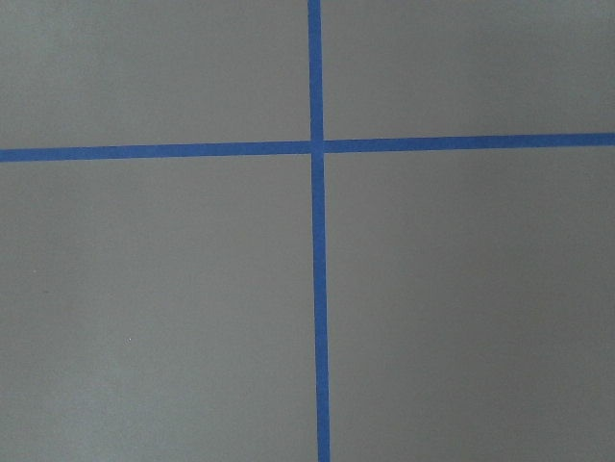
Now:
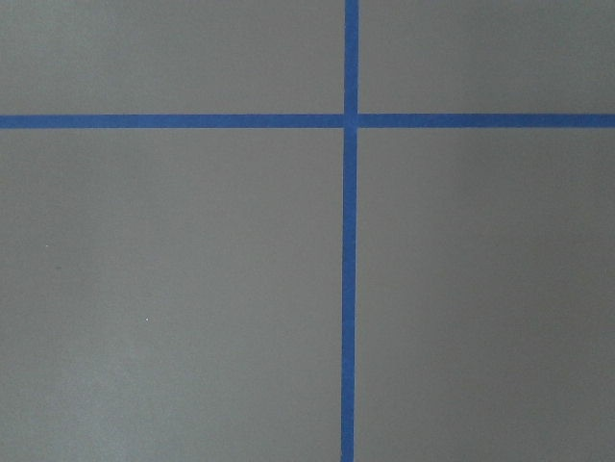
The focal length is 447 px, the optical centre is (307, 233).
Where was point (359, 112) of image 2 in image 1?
[325, 138]
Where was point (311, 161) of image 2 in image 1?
[282, 185]
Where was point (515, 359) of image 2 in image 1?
[479, 366]
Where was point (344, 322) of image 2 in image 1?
[317, 336]
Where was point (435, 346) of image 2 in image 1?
[404, 355]
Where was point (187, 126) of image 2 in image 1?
[165, 156]
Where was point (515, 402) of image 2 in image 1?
[482, 407]
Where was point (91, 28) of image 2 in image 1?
[75, 67]
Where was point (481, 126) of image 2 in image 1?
[438, 149]
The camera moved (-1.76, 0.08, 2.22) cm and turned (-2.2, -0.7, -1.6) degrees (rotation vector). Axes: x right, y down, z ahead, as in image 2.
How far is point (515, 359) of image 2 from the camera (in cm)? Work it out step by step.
Same point in image 1: (479, 366)
Lens distortion: small
With the camera's turn undone = (479, 366) rotated by (2.2, 0.7, 1.6) degrees = (480, 353)
Disparity in x = 480 - 515 = -35 px
Pixels from centre = 480 - 307 = 173 px
Depth = (focal length * move right - pixels from centre * move ahead) / disparity = (447 * (-1.76) - 173 * 2.22) / (-35) = (-786.72 - 384.06) / (-35) = -1170.78 / (-35) = 33.5 cm
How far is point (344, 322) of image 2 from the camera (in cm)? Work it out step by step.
Same point in image 1: (317, 336)
Lens distortion: small
With the camera's turn undone = (317, 336) rotated by (2.2, 0.7, 1.6) degrees = (320, 318)
Disparity in x = 320 - 344 = -24 px
Pixels from centre = 320 - 307 = 13 px
Depth = (focal length * move right - pixels from centre * move ahead) / disparity = (447 * (-1.76) - 13 * 2.22) / (-24) = (-786.72 - 28.86) / (-24) = -815.58 / (-24) = 34.0 cm
